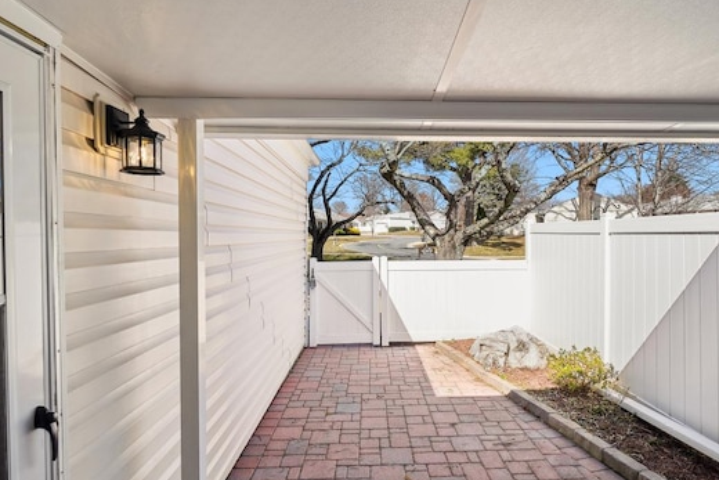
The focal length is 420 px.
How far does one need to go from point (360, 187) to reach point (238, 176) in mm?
9827

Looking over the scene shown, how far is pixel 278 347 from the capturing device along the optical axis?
4703 millimetres

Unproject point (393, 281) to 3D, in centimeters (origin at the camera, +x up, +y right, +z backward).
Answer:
(-63, 53, -646)

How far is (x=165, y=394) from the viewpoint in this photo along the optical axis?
91.4 inches

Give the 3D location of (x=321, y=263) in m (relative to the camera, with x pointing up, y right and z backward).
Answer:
(-0.35, -0.56, -6.49)

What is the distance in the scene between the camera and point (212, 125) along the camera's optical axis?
2.24 m

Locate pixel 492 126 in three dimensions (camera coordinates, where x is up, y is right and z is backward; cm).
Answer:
(59, 70, -217)

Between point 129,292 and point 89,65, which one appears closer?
point 89,65

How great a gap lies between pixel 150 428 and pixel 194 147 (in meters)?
1.38

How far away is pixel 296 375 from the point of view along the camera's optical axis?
5.17 meters

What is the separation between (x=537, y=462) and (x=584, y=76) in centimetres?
276

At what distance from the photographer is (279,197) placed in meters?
5.07

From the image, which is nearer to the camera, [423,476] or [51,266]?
[51,266]

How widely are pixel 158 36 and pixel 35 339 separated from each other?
993 millimetres

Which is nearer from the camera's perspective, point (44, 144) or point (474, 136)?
point (44, 144)

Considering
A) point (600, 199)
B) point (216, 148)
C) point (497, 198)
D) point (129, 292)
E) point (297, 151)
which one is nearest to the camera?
point (129, 292)

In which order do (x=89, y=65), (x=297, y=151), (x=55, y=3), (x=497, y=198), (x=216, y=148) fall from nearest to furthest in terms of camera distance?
(x=55, y=3), (x=89, y=65), (x=216, y=148), (x=297, y=151), (x=497, y=198)

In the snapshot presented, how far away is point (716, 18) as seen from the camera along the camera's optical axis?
1146 mm

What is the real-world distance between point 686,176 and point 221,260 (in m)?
11.9

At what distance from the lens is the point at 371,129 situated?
2.23m

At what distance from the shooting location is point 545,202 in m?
10.5

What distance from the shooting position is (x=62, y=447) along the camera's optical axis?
144 cm

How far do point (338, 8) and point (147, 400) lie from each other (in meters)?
1.96
